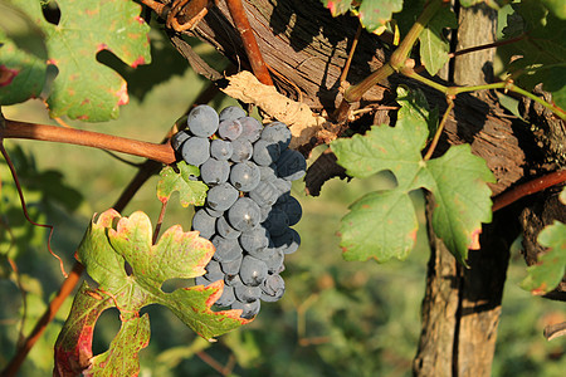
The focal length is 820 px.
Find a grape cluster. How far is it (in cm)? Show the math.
Position in the image: (244, 201)
Opposite edges: (232, 108), (257, 312)
Apparent size = √((257 − 232)² + (312 − 108)²) = 206 px
Real size ≈ 9.3 cm
Distance from the camera = focal length × real size / apparent size = 820 × 9.3 / 206 = 37.0 cm
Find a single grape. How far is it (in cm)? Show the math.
Position in the image: (244, 214)
Opposite edges: (238, 229), (249, 199)
Apparent size = √((249 − 238)² + (229 − 199)²) = 32 px
Real size ≈ 1.4 cm
Distance from the camera = focal length × real size / apparent size = 820 × 1.4 / 32 = 35.9 cm
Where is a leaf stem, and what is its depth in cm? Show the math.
Position in the image: (439, 130)
Opposite edges: (427, 160), (452, 97)
Apparent size = √((452 − 427)² + (160 − 97)²) = 68 px
Real size ≈ 3.0 cm
Distance from the camera = focal length × real size / apparent size = 820 × 3.0 / 68 = 36.2 cm
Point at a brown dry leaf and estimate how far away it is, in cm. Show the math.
Position in the image: (278, 108)
Opposite edges: (228, 77), (330, 140)
Apparent size = √((330 − 228)² + (140 − 77)²) = 120 px
Real size ≈ 5.7 cm
Distance from the camera = focal length × real size / apparent size = 820 × 5.7 / 120 = 39.0 cm
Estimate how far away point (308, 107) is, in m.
0.395
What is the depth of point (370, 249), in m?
0.343
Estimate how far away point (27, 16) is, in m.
0.341
